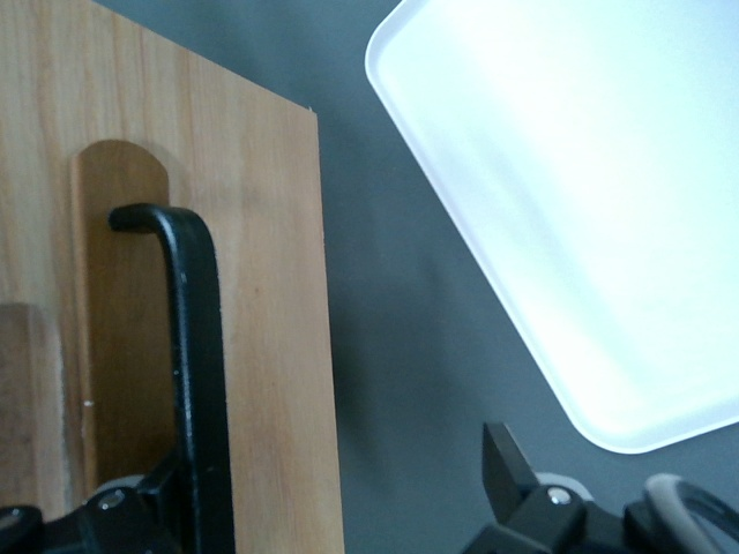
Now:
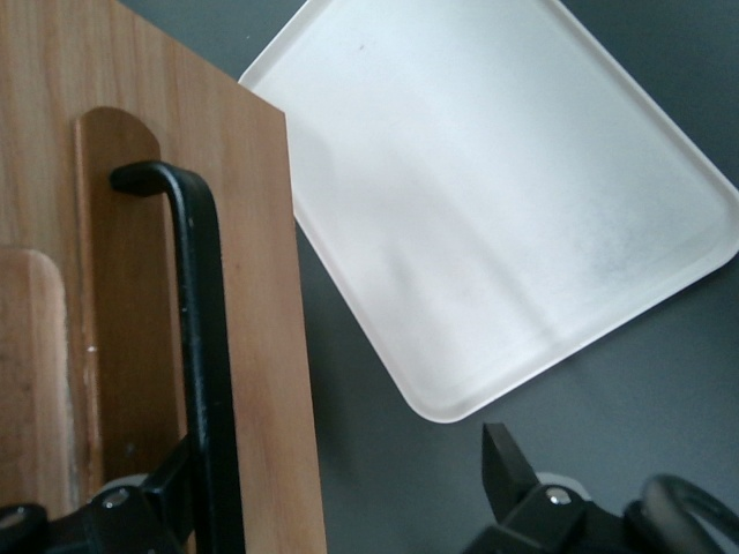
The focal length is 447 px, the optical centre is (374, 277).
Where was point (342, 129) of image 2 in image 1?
[503, 92]
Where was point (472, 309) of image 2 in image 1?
[669, 319]
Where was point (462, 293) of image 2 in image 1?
[655, 298]
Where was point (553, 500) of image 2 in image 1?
on the gripper
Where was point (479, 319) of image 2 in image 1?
[678, 331]
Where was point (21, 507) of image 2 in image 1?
on the gripper
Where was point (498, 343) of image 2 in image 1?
[702, 362]
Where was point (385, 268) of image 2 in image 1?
[550, 261]
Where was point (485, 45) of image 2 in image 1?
out of view
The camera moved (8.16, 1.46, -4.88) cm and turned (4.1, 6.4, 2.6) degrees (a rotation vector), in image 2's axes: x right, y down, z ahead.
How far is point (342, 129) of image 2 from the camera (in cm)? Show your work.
Match in image 1: (503, 92)
Lens distortion: small
Without the rotation = (503, 92) rotated by (-4.1, -6.4, -2.6) degrees = (440, 128)
Parallax in x = 440 - 342 = 98 px
Pixels from centre = 440 - 374 = 66 px
Depth = (focal length * move right - pixels from centre * move ahead) / parallax = (447 * 8.16 - 66 * (-4.88)) / 98 = (3647.52 - (-322.08)) / 98 = 3969.6 / 98 = 40.5 cm
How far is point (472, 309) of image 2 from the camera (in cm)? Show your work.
Match in image 1: (669, 319)
Lens distortion: small
Without the rotation = (669, 319) rotated by (-4.1, -6.4, -2.6) degrees = (606, 336)
Parallax in x = 606 - 472 = 134 px
Pixels from centre = 606 - 374 = 232 px
Depth = (focal length * move right - pixels from centre * move ahead) / parallax = (447 * 8.16 - 232 * (-4.88)) / 134 = (3647.52 - (-1132.16)) / 134 = 4779.68 / 134 = 35.7 cm
